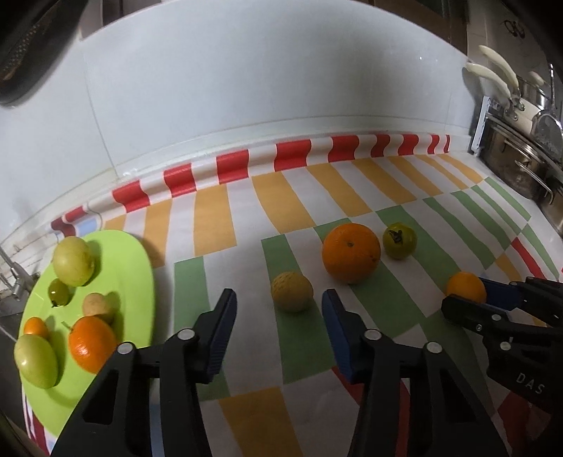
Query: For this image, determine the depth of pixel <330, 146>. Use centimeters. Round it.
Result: 26 centimeters.
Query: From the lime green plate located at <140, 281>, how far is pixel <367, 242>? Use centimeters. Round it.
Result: About 17 centimeters, straight-line.
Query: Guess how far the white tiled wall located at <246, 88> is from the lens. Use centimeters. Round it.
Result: Around 20 centimeters.
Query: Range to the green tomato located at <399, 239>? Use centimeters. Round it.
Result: 15 centimeters, roughly.
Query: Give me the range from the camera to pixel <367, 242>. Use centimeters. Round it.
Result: Somewhere near 13 centimeters.
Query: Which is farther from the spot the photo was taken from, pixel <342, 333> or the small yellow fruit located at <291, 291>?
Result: The small yellow fruit located at <291, 291> is the more distant one.
